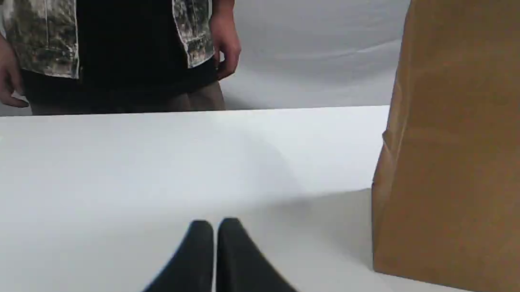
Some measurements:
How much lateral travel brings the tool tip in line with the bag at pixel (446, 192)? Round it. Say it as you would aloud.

Right eighteen centimetres

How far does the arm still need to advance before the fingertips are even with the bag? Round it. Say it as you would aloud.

Twenty centimetres

